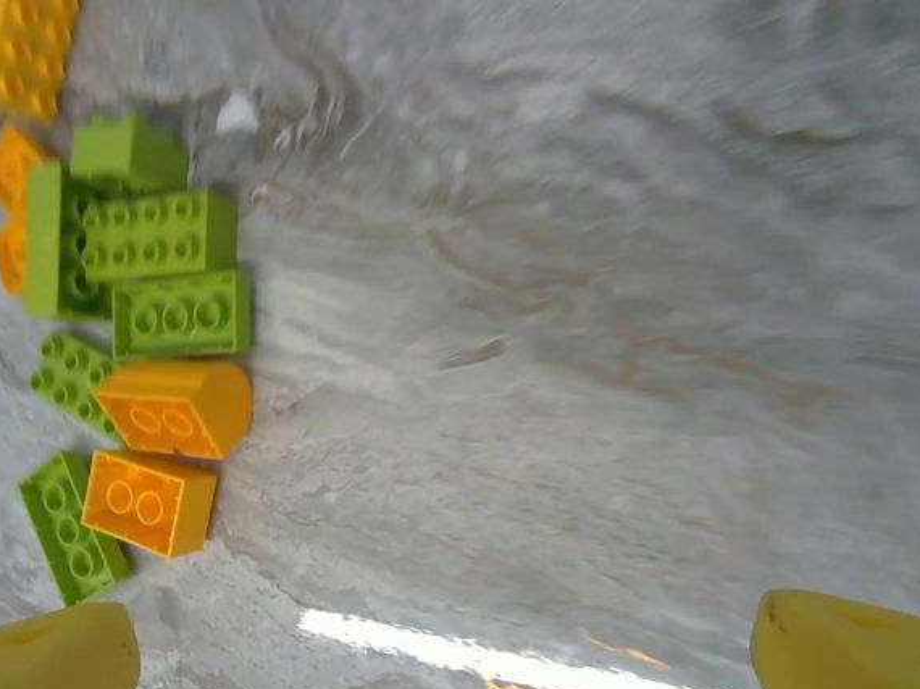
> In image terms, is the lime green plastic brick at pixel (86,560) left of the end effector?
Yes
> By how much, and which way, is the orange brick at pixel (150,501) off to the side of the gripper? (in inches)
4.5in to the left
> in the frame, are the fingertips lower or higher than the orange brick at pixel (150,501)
Lower
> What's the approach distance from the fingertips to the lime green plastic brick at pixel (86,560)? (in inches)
5.8in
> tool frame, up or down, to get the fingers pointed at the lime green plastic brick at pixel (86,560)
Down
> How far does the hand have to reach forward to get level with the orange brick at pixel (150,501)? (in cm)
13.6cm
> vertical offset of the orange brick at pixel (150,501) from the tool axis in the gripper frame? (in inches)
2.9in down
